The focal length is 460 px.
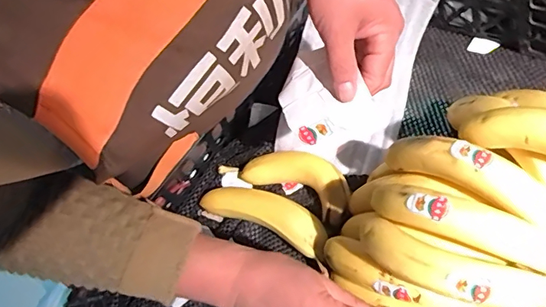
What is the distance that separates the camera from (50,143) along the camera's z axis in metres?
0.244

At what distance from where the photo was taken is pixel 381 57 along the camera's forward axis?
37.3 cm

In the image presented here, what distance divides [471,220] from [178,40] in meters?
0.247

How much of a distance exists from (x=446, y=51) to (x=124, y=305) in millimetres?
517

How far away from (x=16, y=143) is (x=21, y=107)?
3.7 cm

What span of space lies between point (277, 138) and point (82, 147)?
0.369 metres

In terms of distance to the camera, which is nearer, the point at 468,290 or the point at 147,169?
the point at 468,290

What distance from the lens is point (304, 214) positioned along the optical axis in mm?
518

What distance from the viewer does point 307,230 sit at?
1.657ft

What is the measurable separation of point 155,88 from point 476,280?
25.9 centimetres

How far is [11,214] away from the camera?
1.160ft

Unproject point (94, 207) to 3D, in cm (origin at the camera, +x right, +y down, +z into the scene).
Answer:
(-15.3, 4.6, 39.8)

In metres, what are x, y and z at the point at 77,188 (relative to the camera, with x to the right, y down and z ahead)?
(-0.170, 0.030, 0.403)

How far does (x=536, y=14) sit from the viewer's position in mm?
489

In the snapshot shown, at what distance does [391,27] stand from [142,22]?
0.692 feet

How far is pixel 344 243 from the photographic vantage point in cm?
44.2

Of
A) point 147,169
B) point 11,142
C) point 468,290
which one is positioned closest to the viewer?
point 11,142

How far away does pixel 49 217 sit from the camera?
1.242 ft

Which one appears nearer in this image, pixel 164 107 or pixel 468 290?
pixel 164 107

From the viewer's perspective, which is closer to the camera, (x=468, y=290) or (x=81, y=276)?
(x=468, y=290)

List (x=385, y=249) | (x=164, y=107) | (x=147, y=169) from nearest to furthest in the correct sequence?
(x=164, y=107) < (x=385, y=249) < (x=147, y=169)

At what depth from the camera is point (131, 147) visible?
0.255m

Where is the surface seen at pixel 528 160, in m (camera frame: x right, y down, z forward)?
(0.223, 0.006, 0.405)
